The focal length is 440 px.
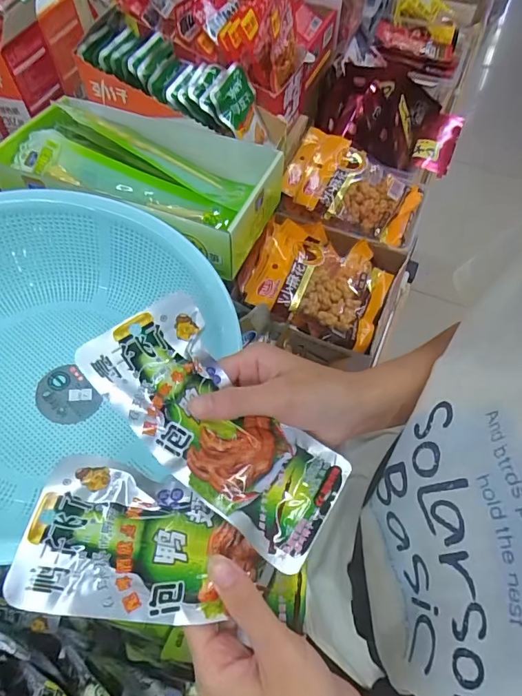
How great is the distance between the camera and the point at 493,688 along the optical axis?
0.205 meters

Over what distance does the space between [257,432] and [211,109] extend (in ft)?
1.236

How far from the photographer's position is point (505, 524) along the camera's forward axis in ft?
0.712

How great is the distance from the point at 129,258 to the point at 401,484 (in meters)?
0.342

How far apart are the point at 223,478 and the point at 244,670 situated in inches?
4.02

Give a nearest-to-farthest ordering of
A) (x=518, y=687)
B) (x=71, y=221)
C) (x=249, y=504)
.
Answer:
1. (x=518, y=687)
2. (x=249, y=504)
3. (x=71, y=221)

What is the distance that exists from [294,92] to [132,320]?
0.439 meters

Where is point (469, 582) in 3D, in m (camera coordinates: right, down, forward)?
(0.112, 0.126, 0.234)

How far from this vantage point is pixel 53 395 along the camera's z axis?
437 millimetres

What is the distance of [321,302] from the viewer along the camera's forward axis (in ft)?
1.732

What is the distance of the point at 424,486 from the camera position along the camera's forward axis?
26.6 centimetres

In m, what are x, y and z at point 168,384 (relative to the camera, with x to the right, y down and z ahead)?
(-0.060, 0.023, 0.281)

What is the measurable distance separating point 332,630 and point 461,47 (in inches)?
42.91

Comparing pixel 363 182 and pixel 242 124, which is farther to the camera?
pixel 363 182

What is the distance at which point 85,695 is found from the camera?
0.367m

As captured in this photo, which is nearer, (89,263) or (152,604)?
(152,604)

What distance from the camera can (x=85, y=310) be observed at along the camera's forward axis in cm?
49.1

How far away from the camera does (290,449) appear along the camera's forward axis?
304 millimetres

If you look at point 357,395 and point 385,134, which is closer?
point 357,395

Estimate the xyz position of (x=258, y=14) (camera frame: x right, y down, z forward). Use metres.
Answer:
(-0.003, -0.381, 0.499)

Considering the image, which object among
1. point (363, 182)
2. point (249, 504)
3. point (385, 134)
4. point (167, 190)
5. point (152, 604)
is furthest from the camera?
point (385, 134)

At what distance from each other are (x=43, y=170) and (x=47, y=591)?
0.435 meters

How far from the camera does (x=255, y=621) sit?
0.797ft
